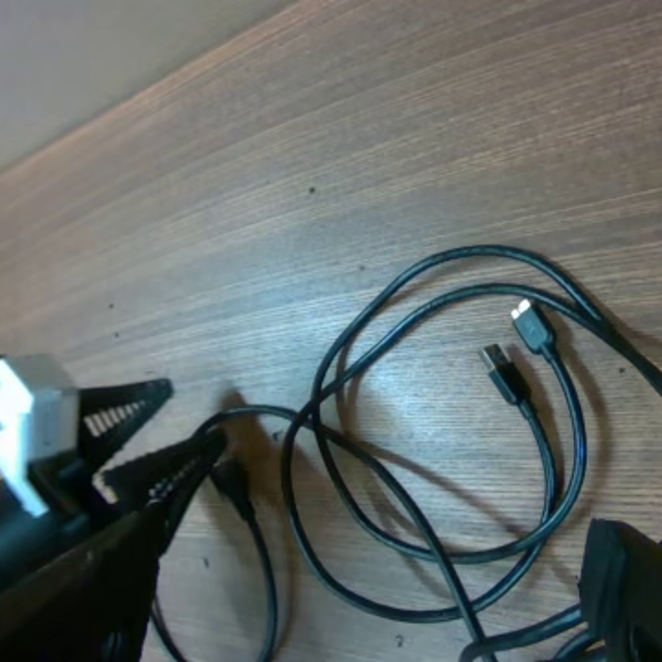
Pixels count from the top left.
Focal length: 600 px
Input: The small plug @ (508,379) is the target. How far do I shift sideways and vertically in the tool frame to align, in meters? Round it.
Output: 0.06 meters to the right and 0.07 meters down
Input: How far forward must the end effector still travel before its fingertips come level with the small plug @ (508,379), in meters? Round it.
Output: 0.19 meters
